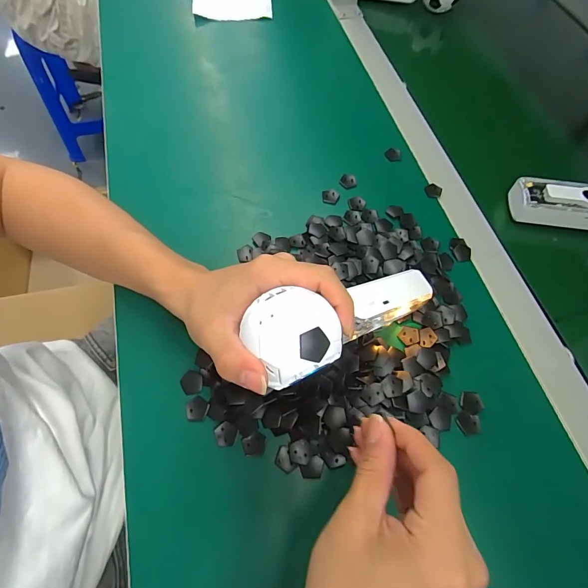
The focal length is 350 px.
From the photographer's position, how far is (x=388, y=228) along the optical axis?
37.1 cm

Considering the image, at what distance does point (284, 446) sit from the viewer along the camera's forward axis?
0.911 ft

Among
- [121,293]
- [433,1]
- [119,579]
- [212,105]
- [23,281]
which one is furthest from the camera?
[23,281]

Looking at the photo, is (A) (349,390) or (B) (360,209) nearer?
(A) (349,390)

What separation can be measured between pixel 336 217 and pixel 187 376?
0.216m

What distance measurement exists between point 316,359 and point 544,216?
1.081 feet

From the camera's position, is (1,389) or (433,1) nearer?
(1,389)

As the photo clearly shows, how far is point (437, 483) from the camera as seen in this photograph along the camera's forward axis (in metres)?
0.174

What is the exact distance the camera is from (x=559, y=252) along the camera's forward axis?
1.403 ft

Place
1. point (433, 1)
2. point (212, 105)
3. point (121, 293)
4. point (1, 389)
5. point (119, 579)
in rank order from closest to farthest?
point (1, 389) → point (121, 293) → point (119, 579) → point (212, 105) → point (433, 1)

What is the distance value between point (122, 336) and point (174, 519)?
154mm

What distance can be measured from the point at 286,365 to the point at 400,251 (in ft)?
0.688

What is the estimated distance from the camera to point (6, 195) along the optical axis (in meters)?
0.309

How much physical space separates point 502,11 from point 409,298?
1360 millimetres

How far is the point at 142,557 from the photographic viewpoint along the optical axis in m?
0.250

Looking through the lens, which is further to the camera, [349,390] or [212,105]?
[212,105]

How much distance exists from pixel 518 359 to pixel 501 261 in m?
0.113

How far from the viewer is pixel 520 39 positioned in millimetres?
1175

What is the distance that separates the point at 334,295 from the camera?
8.67 inches

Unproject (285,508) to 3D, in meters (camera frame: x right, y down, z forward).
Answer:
(-0.006, 0.160, 0.264)

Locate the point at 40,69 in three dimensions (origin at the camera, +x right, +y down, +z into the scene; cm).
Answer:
(-81.1, -71.8, 113.5)

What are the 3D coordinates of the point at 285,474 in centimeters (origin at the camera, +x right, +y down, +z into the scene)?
(-0.6, 13.9, 27.2)

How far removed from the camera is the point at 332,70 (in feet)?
1.579
